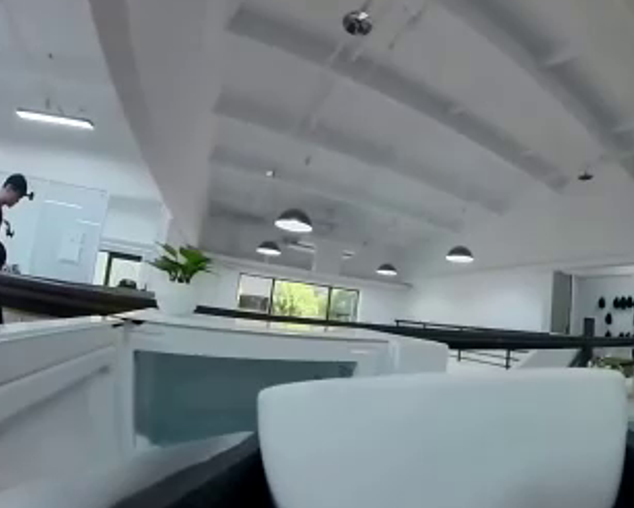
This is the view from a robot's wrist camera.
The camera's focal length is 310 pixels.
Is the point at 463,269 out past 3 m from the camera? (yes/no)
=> Yes
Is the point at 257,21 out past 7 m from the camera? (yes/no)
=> No
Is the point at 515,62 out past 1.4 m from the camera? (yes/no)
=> Yes
